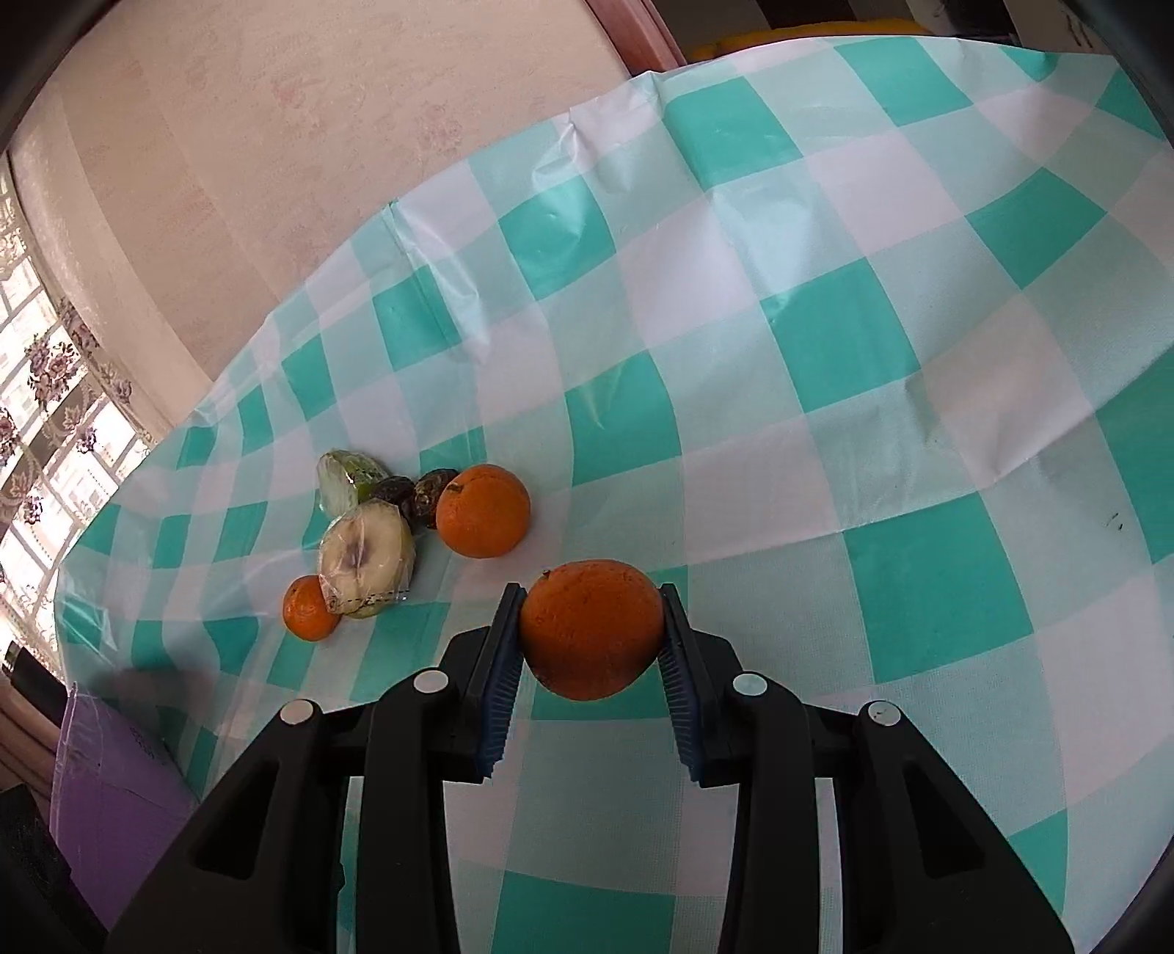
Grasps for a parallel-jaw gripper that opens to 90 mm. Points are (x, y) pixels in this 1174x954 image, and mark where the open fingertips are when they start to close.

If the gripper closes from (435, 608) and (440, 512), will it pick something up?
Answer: No

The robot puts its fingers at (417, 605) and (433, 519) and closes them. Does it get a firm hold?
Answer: No

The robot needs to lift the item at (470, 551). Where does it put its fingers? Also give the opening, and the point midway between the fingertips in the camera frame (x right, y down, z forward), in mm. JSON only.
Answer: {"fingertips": [[445, 548], [547, 495]], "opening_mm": 59, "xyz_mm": [-46, 17, 213]}

